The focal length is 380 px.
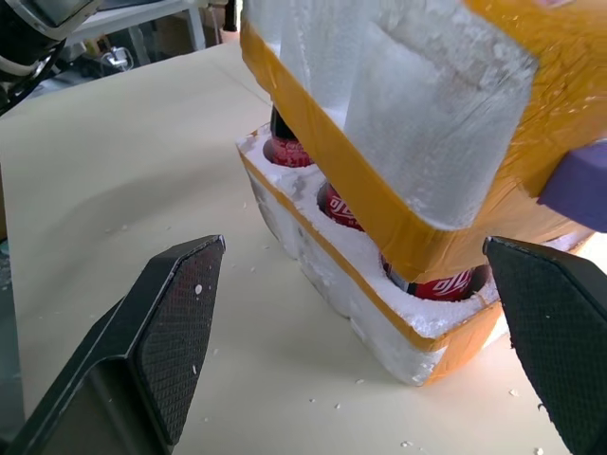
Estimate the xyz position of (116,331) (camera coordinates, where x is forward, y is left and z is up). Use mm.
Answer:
(61, 30, -17)

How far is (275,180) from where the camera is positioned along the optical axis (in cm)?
26.0

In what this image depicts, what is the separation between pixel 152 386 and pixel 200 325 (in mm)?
22

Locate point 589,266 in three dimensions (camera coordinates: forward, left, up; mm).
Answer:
(73, -57, -8)

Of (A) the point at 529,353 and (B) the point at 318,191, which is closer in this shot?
(A) the point at 529,353

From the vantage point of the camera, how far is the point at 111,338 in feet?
0.196

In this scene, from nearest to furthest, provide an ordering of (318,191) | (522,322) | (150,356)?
1. (150,356)
2. (522,322)
3. (318,191)

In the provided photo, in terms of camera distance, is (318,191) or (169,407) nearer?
(169,407)

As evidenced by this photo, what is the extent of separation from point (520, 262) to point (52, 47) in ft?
1.171

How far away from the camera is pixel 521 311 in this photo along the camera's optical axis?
0.277 feet

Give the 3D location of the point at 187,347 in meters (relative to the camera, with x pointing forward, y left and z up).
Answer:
(0.075, 0.022, -0.024)

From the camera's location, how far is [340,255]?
21.3cm

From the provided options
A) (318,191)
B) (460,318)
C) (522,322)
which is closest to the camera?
(522,322)

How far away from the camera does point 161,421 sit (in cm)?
6.4

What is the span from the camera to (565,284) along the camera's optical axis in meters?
0.070

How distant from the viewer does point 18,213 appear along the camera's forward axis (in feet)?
1.472

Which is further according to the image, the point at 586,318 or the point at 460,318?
the point at 460,318

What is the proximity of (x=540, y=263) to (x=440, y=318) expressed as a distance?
0.112 metres

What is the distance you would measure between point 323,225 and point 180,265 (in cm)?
16.1

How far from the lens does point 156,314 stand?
6.4cm

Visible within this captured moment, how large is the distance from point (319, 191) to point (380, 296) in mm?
96

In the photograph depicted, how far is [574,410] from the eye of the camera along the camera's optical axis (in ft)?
0.218
